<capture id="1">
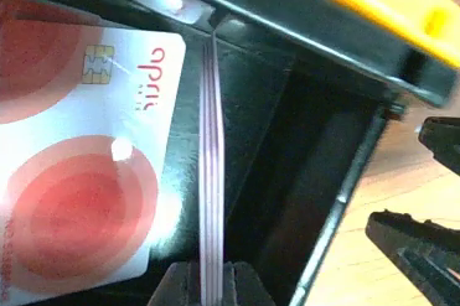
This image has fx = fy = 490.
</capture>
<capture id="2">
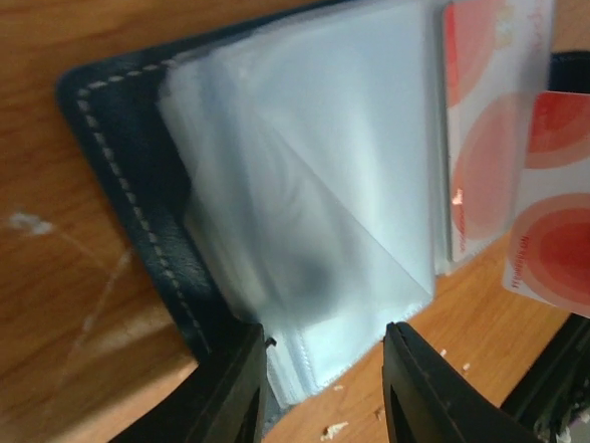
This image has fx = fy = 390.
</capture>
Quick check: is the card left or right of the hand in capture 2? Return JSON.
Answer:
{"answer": "right"}
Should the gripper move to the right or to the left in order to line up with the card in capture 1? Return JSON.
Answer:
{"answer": "left"}
